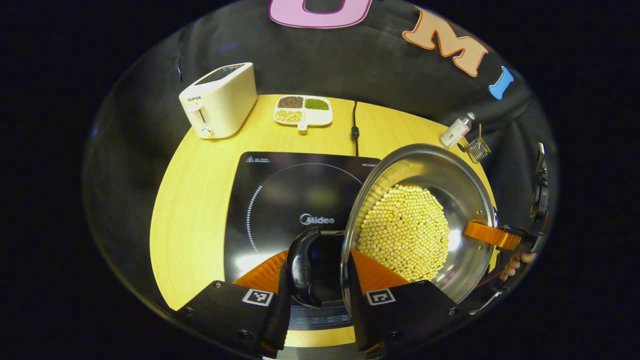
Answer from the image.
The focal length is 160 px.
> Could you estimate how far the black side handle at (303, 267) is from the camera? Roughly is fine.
4 inches
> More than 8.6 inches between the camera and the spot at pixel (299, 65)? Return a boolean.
true
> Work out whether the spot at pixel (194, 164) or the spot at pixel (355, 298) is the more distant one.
the spot at pixel (194, 164)
